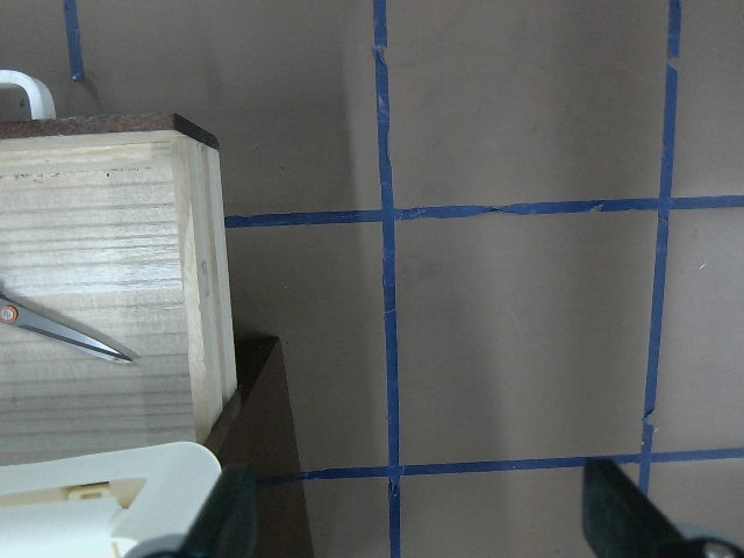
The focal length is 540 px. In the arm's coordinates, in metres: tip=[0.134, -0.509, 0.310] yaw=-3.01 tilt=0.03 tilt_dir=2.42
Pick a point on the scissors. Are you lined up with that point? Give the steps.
Scissors: at (14, 314)
Spot straight below the gripper: (380, 296)
Offset right in the image ≈ -0.237 m
Offset up in the image ≈ 0.016 m (as if seen from straight overhead; perspective puts the point's pixel below the landing spot)
Image right, in the arm's axes = (cos(yaw), sin(yaw)) = (cos(-3.01), sin(-3.01)) = (-0.991, -0.131)
Image up, in the arm's axes = (-sin(yaw), cos(yaw)) = (0.131, -0.991)
Move = offset right * image right + offset up * image up = -0.237 * (-0.991, -0.131) + 0.016 * (0.131, -0.991) = (0.237, 0.015) m
New position = tip + move = (0.134, -0.509) + (0.237, 0.015) = (0.371, -0.494) m
Length of the move = sqrt(0.237^2 + 0.015^2) = 0.237 m
Lined up (within 0.02 m)? 0.237 >= 0.02, so no
